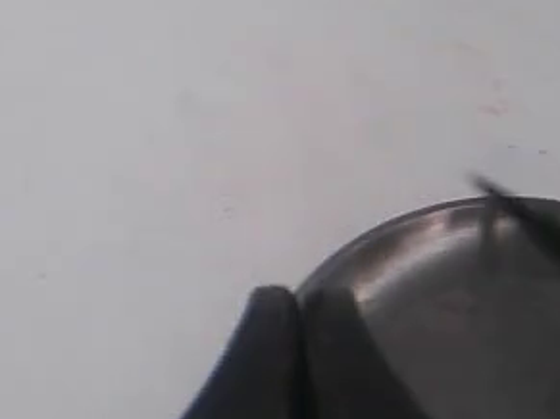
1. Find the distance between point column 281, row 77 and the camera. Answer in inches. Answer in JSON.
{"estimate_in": 16.3}
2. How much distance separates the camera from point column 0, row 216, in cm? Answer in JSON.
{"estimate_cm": 34.6}
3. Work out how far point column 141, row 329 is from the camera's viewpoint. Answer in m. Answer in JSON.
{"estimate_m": 0.329}
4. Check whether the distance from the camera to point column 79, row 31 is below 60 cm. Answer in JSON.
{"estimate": true}
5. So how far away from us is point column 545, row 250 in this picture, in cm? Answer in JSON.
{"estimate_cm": 37.5}
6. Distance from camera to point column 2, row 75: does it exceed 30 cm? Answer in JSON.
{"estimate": true}
